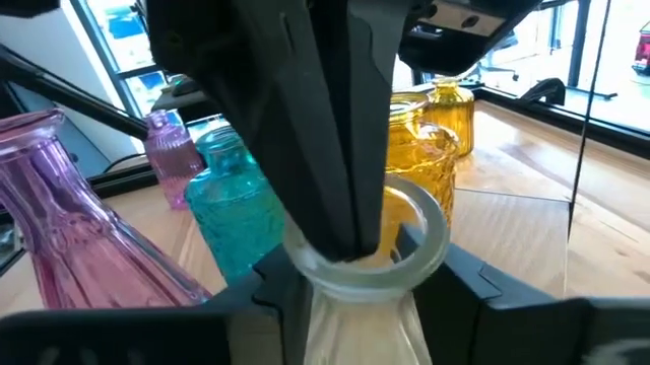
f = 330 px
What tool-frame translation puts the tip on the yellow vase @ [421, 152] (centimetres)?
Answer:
right: 3.8 centimetres, up: 0.8 centimetres, forward: 7.7 centimetres
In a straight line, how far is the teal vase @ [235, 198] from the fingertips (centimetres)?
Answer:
7.3 centimetres
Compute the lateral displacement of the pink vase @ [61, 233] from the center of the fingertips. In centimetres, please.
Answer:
left: 10.3 centimetres
